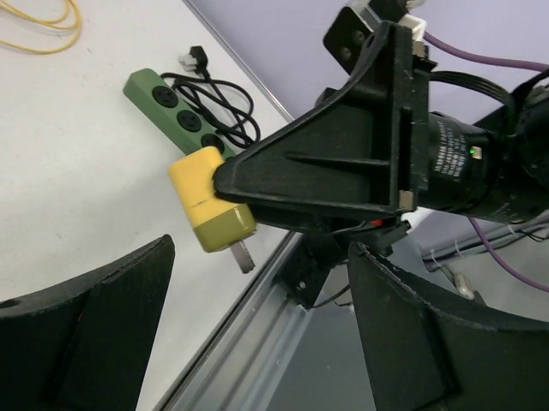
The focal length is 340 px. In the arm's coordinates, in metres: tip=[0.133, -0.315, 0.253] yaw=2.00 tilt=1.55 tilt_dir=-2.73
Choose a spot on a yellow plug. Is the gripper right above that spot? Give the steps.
Yellow plug: at (221, 223)
Spot straight below the gripper: (245, 257)
Error right in the picture ≈ -0.019 m
Error up in the picture ≈ 0.005 m
Picture right, in the arm's axes = (cos(yaw), sin(yaw)) = (cos(2.00), sin(2.00)) = (-0.416, 0.909)
Picture up, in the arm's axes = (-sin(yaw), cos(yaw)) = (-0.909, -0.416)
Move = error right * picture right + error up * picture up = -0.019 * (-0.416, 0.909) + 0.005 * (-0.909, -0.416) = (0.003, -0.019) m
Target = tip + move = (0.133, -0.315) + (0.003, -0.019) = (0.136, -0.334) m
Distance to move = sqrt(0.003^2 + (-0.019)^2) = 0.019 m
Lined up (within 0.02 m)? 0.019 < 0.02, so yes
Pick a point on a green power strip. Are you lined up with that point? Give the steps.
Green power strip: at (185, 128)
Spot straight below the gripper: (245, 257)
Error right in the picture ≈ 0.004 m
Error up in the picture ≈ 0.280 m
Picture right, in the arm's axes = (cos(yaw), sin(yaw)) = (cos(2.00), sin(2.00)) = (-0.416, 0.909)
Picture up, in the arm's axes = (-sin(yaw), cos(yaw)) = (-0.909, -0.416)
Move = error right * picture right + error up * picture up = 0.004 * (-0.416, 0.909) + 0.280 * (-0.909, -0.416) = (-0.256, -0.113) m
Target = tip + move = (0.133, -0.315) + (-0.256, -0.113) = (-0.123, -0.428) m
Distance to move = sqrt((-0.256)^2 + (-0.113)^2) = 0.280 m
Lined up (within 0.02 m)? 0.280 >= 0.02, so no
